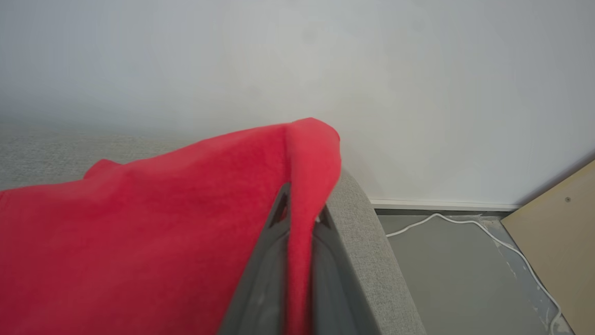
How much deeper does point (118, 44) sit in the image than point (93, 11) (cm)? 4.1cm
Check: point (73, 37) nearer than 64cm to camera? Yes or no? yes
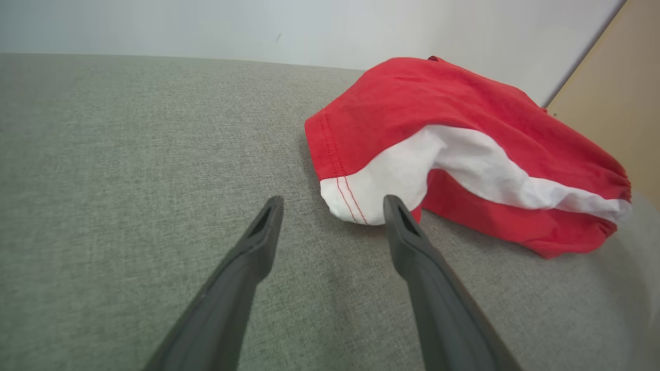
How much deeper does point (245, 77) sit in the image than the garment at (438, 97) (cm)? 11.5cm
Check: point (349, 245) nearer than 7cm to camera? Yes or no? no
